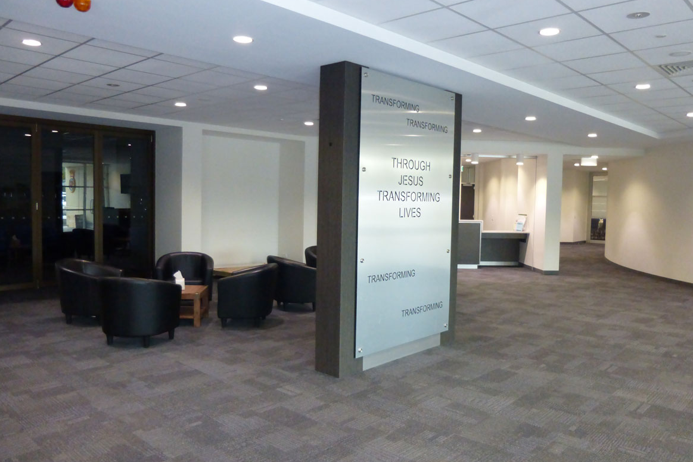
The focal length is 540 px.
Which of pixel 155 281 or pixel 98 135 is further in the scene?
pixel 98 135

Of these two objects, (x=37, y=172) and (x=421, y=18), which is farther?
(x=37, y=172)

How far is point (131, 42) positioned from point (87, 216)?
640cm

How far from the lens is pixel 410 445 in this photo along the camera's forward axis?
3.80 meters

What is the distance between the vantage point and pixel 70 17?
3911 mm

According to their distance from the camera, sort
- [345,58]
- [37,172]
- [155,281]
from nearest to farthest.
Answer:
1. [345,58]
2. [155,281]
3. [37,172]

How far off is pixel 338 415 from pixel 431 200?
2652mm

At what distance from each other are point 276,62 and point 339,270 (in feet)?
6.70

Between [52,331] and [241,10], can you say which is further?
[52,331]

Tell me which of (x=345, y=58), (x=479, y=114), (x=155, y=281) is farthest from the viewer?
(x=479, y=114)

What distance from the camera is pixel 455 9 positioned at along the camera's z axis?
12.9 ft

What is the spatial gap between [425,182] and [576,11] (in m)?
2.37

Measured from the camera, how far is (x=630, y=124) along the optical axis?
9198mm

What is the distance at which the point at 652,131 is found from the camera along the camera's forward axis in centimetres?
1009

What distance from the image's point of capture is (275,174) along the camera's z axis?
12484 mm

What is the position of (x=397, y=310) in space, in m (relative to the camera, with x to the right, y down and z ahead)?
(0.53, 0.83, 5.62)

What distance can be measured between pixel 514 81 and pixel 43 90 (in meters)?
6.00

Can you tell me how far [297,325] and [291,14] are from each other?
4.40 meters

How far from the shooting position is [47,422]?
4.04 meters

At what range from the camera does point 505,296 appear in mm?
9631

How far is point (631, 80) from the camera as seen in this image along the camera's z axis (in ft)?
19.7

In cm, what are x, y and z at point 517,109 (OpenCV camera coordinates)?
(236, -167, 746)

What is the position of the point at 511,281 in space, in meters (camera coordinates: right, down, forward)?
(3.49, 1.07, 11.40)
